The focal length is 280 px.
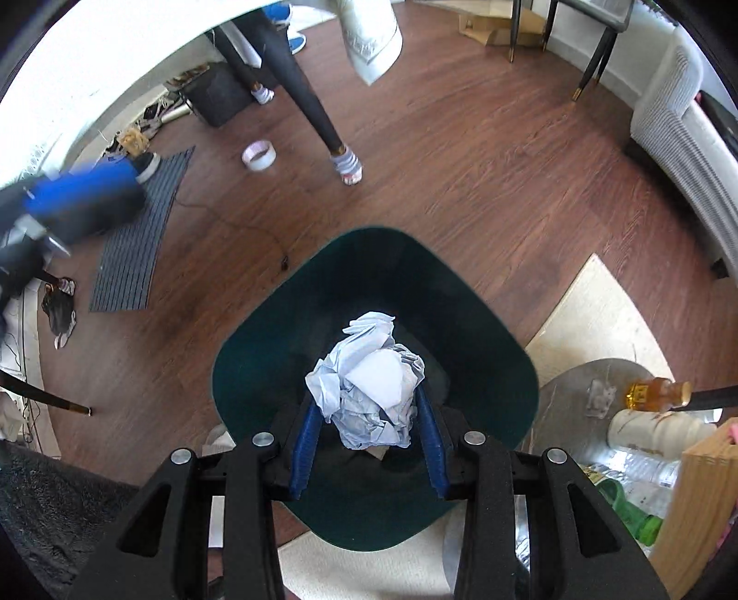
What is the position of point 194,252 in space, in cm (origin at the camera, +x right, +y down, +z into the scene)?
(-42.5, -14.4, 58.7)

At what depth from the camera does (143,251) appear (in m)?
0.62

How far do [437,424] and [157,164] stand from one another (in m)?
1.14

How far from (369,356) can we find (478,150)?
0.66 meters

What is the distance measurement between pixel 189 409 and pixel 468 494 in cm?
62.6

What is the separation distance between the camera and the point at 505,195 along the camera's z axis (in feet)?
1.73

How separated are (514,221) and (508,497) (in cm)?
58.2

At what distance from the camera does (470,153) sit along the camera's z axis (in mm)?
563

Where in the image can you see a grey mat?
[138, 240]

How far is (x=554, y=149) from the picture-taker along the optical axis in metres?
0.55

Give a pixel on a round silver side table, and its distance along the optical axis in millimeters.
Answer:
(590, 383), 302 millimeters

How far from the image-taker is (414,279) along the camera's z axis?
0.28 m

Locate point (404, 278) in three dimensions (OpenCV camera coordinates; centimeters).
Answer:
(3.8, -3.4, 29.1)

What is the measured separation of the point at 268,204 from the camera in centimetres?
58.7

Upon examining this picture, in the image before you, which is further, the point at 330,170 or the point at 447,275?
the point at 330,170

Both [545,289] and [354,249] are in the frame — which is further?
[545,289]

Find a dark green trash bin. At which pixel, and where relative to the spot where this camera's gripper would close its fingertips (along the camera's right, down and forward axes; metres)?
(295, 323), offset (-0.076, -0.024, 0.155)

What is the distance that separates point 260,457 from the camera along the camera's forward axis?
6.9 cm

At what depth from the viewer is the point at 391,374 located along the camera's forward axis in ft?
0.33

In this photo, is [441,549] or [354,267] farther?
[441,549]

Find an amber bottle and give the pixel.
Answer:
(654, 394)
